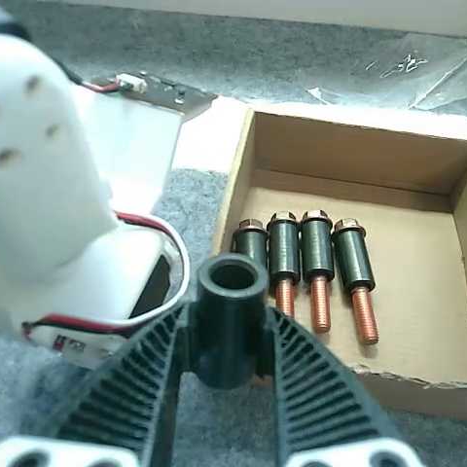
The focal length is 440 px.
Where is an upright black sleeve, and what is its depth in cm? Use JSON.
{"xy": [232, 315], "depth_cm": 10.6}
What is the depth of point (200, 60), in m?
0.384
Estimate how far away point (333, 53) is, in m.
0.403
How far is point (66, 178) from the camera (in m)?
0.110
